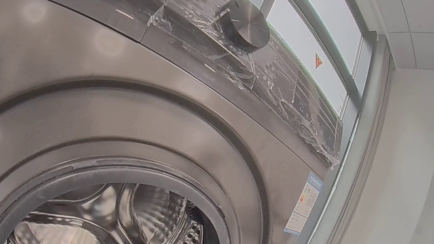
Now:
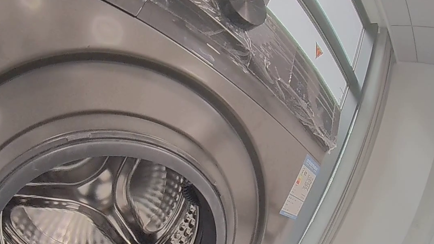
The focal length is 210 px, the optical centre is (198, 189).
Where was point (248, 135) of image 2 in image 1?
[252, 157]
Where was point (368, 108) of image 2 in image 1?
[368, 117]
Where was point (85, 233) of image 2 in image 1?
out of view
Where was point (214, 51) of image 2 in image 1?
[217, 75]
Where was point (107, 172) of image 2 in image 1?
[111, 189]
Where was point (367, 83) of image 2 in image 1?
[367, 92]
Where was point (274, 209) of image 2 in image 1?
[277, 227]
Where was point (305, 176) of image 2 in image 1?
[309, 193]
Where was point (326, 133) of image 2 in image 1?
[328, 150]
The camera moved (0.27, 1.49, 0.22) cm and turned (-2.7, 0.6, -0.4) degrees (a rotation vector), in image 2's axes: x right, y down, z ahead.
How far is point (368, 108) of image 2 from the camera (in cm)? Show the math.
Same point in image 1: (368, 117)
Lens distortion: too large to triangulate
Estimated depth ≈ 173.2 cm
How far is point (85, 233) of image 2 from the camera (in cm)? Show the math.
Same point in image 1: out of view, so can't triangulate
Estimated depth ≈ 48.9 cm
